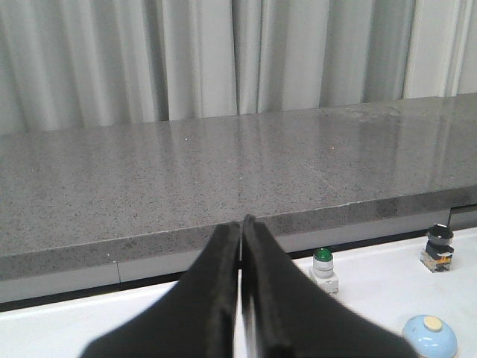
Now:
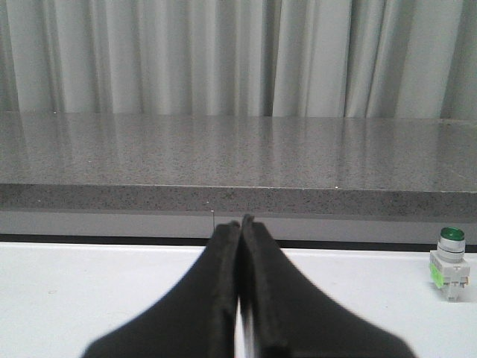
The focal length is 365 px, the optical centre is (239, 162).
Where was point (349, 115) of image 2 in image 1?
[242, 112]
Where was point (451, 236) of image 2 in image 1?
[322, 258]
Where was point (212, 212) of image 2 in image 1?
[115, 262]
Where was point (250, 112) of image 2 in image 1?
[146, 117]
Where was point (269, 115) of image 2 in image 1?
[166, 119]
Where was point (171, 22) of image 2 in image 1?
[42, 30]
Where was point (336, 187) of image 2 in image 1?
[229, 220]
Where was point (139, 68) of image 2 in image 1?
[11, 81]
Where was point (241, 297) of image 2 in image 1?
on the gripper
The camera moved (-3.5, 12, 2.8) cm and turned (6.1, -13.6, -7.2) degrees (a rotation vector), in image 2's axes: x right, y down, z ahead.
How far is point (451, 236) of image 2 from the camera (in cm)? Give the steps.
Same point in image 1: (322, 258)
Lens distortion: small
With the camera's turn undone = (322, 258) rotated by (-6.1, 13.6, 7.2) degrees = (408, 328)
Shift in y = 328 - 236 = 92 px
Pixels from centre = 328 - 162 = 166 px
Depth = (focal length · move down - pixels from centre · move ahead) / shift = (365 · 12 - 166 · 2.8) / 92 = (4380 - 464.8) / 92 = 3915.2 / 92 = 42.6 cm
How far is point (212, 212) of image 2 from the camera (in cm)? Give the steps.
Same point in image 1: (115, 262)
Lens distortion: small
With the camera's turn undone = (115, 262) rotated by (-6.1, 13.6, 7.2) degrees = (190, 288)
Shift in y = 288 - 212 = 76 px
Pixels from centre = 288 - 162 = 126 px
Depth = (focal length · move down - pixels from centre · move ahead) / shift = (365 · 12 - 126 · 2.8) / 76 = (4380 - 352.8) / 76 = 4027.2 / 76 = 53.0 cm
